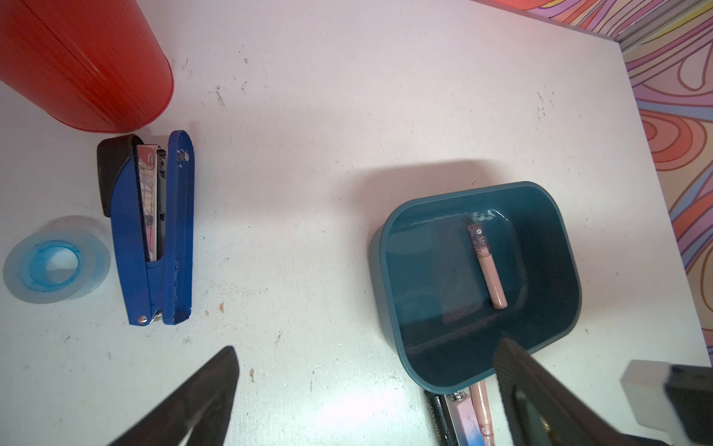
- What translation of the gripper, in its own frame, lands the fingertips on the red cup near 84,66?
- 180 millimetres left, 98 millimetres up, 127 millimetres forward
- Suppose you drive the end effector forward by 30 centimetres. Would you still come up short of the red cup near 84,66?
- No
